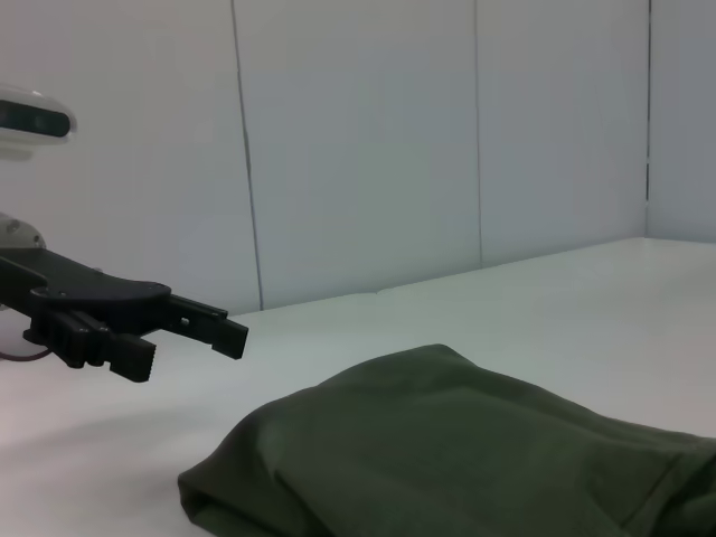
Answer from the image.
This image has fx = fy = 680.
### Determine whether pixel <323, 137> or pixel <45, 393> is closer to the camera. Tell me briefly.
pixel <45, 393>

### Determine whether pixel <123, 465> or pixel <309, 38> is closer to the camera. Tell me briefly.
pixel <123, 465>

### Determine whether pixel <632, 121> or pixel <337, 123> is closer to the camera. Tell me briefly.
pixel <337, 123>

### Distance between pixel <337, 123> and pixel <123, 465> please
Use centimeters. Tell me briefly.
~59.5 cm

